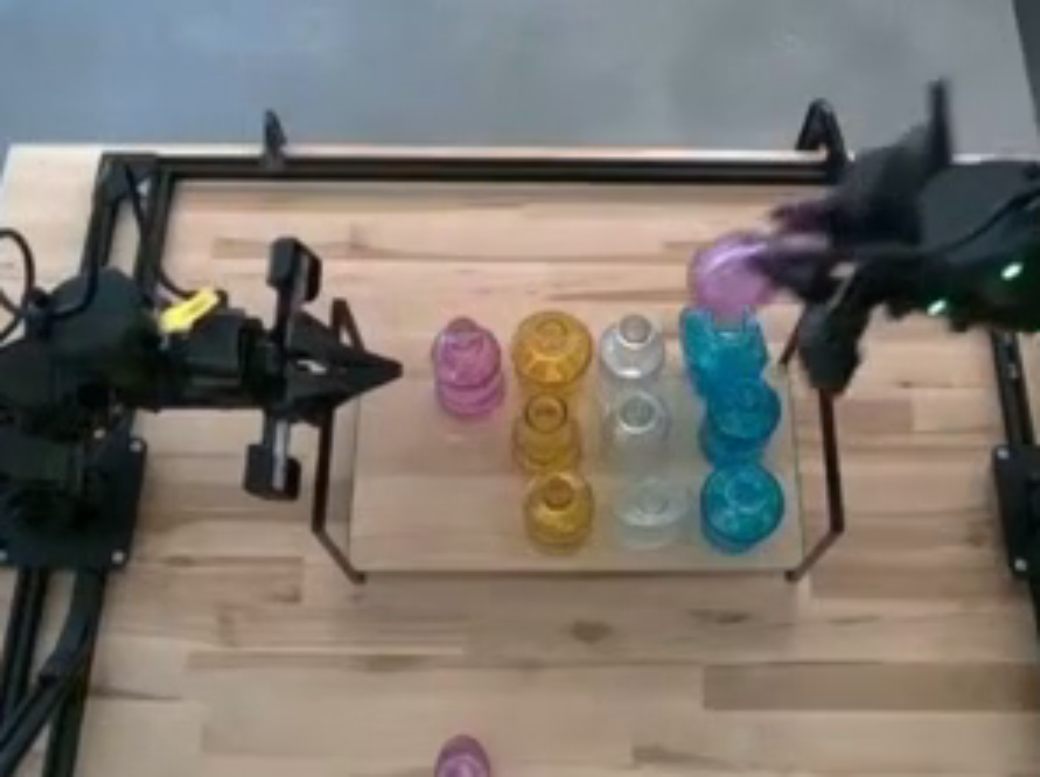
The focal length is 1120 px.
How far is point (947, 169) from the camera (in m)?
0.698
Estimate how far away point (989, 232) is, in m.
0.546
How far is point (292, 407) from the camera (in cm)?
75.2
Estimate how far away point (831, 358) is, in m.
0.639
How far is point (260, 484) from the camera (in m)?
0.739
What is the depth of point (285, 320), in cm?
79.3
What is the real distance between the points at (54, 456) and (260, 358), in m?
0.252
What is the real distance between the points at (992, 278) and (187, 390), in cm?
51.9
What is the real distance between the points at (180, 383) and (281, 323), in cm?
8.1
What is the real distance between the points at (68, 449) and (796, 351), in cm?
61.7
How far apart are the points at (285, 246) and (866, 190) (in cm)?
39.4
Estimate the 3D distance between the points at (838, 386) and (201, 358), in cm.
39.6
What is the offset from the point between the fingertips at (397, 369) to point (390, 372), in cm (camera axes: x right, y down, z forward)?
-0.4, 0.2, -0.5
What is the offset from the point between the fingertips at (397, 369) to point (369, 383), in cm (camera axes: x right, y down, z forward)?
-1.9, 1.0, -0.2
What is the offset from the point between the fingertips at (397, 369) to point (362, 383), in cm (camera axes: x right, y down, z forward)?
-2.3, 0.9, -0.6
